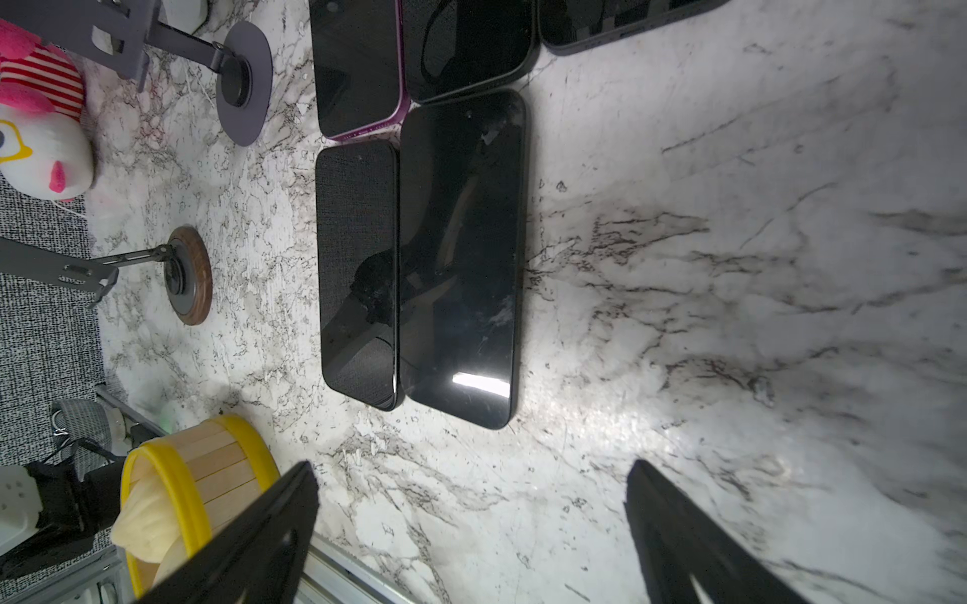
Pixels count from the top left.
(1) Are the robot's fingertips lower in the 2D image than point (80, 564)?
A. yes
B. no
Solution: B. no
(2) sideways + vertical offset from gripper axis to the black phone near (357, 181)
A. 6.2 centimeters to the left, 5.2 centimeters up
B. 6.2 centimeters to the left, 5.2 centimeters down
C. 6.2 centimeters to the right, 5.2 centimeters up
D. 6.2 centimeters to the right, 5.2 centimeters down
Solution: A. 6.2 centimeters to the left, 5.2 centimeters up
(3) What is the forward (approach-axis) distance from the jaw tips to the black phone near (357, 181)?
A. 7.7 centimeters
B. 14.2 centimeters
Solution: B. 14.2 centimeters
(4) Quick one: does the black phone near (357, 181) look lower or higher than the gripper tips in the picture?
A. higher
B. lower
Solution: A. higher
